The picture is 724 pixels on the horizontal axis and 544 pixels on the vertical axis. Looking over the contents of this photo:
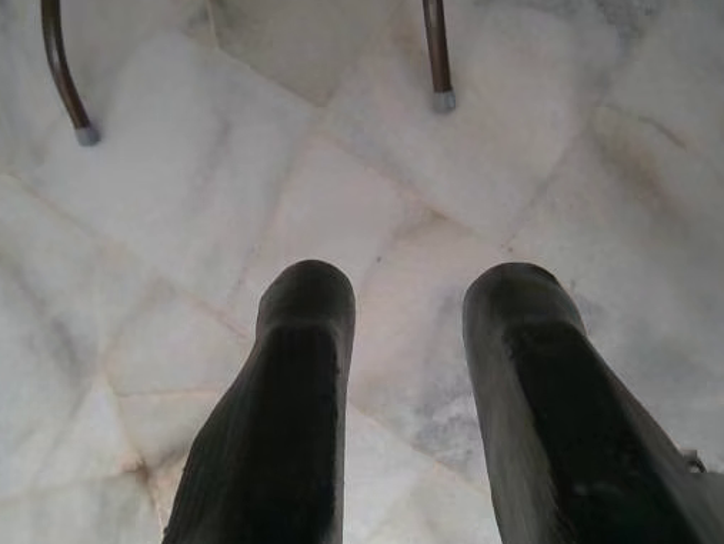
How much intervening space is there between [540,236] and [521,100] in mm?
154

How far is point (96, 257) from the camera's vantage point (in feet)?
2.419

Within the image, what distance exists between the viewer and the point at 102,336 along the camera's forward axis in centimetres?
73.0

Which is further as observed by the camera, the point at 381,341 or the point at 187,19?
the point at 187,19

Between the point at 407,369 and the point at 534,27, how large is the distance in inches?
16.16

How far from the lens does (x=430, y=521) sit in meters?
0.639

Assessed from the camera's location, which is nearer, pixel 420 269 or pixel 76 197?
pixel 420 269

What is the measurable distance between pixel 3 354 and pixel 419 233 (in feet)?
1.846

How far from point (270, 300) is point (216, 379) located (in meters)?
0.627

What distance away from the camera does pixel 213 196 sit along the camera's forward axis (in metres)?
0.709

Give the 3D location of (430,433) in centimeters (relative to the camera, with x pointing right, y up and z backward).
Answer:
(7.5, -17.9, -64.5)

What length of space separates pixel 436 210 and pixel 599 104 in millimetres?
212

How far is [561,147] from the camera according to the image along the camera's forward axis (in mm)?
637

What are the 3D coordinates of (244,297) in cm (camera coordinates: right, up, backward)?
(-14.0, -3.1, -69.4)

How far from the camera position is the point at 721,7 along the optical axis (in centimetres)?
61.6

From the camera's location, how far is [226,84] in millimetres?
715

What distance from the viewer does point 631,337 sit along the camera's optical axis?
61.6 cm

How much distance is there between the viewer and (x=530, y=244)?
0.638 m

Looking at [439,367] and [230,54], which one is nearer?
[439,367]

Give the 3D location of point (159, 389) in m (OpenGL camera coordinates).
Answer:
(-0.247, -0.143, -0.710)

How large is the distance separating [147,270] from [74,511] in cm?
31.4
